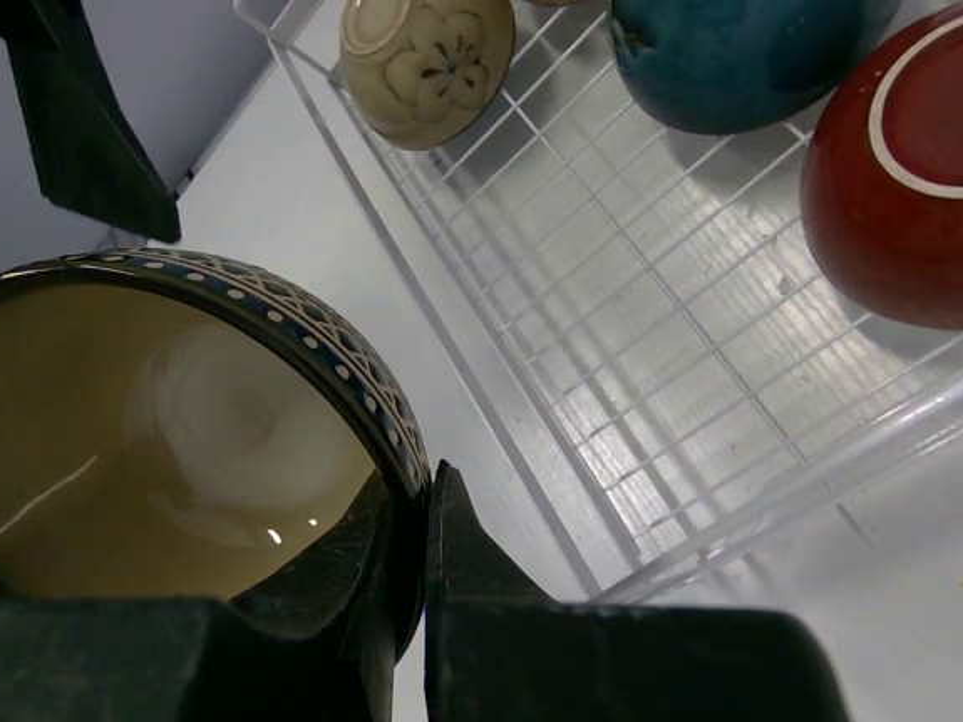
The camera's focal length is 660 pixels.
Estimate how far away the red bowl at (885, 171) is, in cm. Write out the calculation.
Physical size ≈ 9.5 cm
Edges: (883, 46), (883, 314)
Size in the image = 314 - 46 = 268 px
Distance = focal length · physical size / size in the image = 660 · 9.5 / 268 = 23.4 cm
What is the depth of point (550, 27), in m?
0.42
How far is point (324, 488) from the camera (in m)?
0.17
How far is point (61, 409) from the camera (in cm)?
15.6
